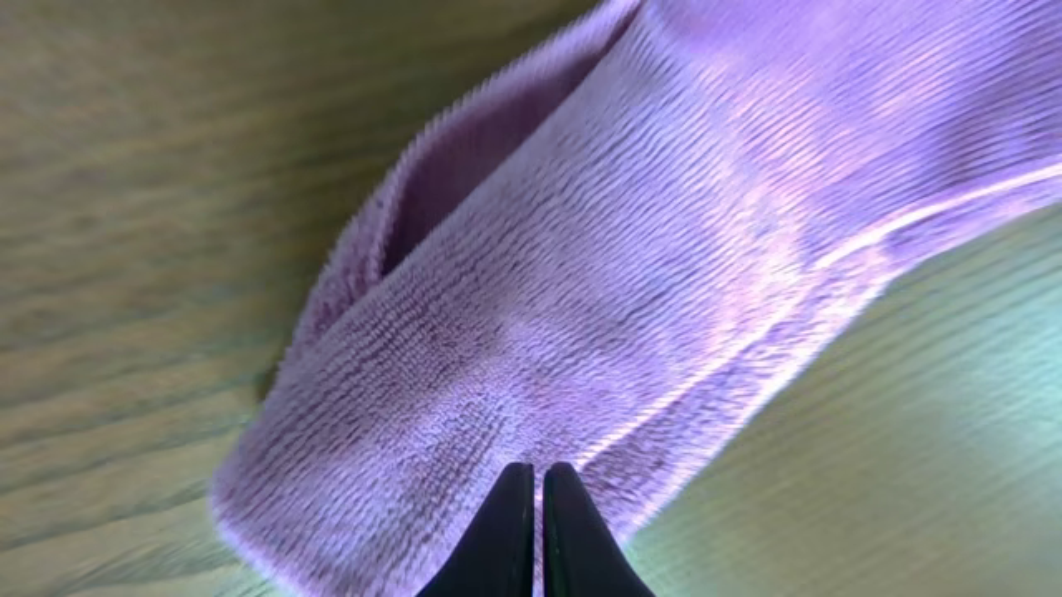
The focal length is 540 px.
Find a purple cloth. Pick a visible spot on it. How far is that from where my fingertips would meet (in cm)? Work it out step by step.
Where the fingertips would meet: pixel (529, 490), depth ≈ 9.5 cm
Purple cloth: pixel (639, 224), depth ≈ 13.5 cm
Ahead = object depth − fingertip depth = 13.5 − 9.5 = 4.0 cm
Right of the fingertips ≈ 2.7 cm
Down from the fingertips ≈ -5.3 cm
Distance = √(ahead² + right² + down²) = √(4.0² + 2.7² + (-5.3)²) = 7.2 cm
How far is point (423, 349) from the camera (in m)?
0.128
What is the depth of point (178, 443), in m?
0.131
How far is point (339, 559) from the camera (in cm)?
12.9
